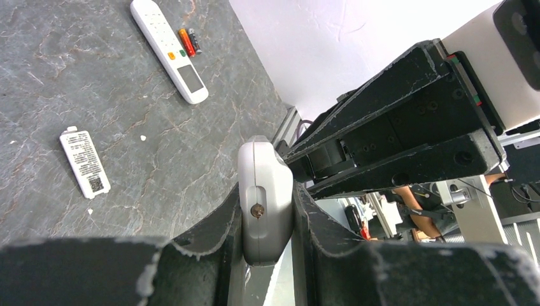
depth from camera for the point at 157,164
In centimetres, please. Just the number.
Answer: 30.6
depth from camera for the point at 400,176
In centimetres, please. Just the number.
Answer: 15.9
depth from camera for the point at 179,23
In centimetres, please. Just the number.
Answer: 43.7
depth from camera for the point at 503,46
In centimetres, please. Just the number.
Answer: 13.1
depth from camera for the point at 254,28
In centimetres, please. Just the number.
Answer: 72.1
